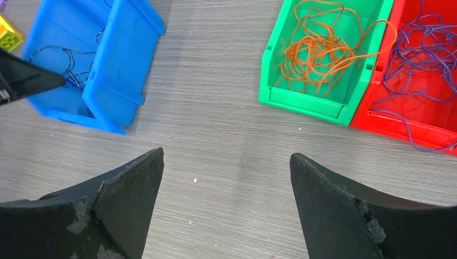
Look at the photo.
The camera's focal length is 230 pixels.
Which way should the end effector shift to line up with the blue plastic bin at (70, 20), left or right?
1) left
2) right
1
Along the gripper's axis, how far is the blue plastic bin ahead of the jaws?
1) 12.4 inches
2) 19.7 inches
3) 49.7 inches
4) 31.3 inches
1
